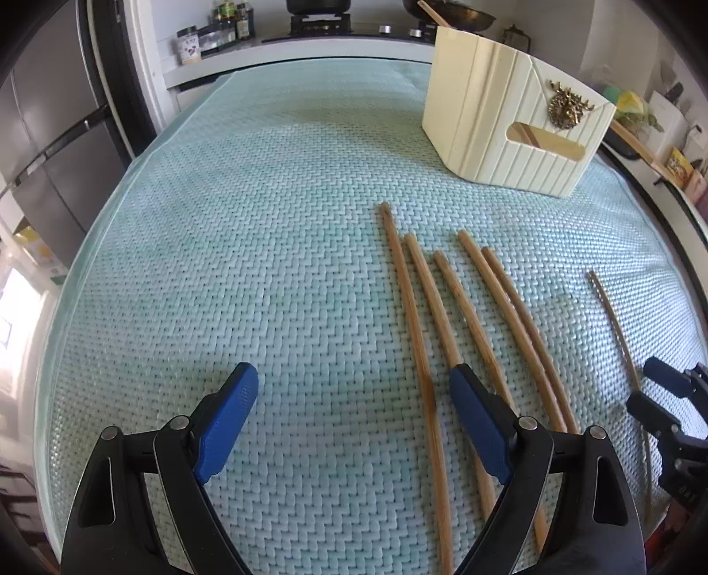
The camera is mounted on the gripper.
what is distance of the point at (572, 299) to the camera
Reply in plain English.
That's 145 millimetres.

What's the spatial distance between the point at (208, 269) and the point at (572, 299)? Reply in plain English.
Approximately 244 millimetres.

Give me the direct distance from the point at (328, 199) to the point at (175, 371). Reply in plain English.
It's about 148 millimetres.

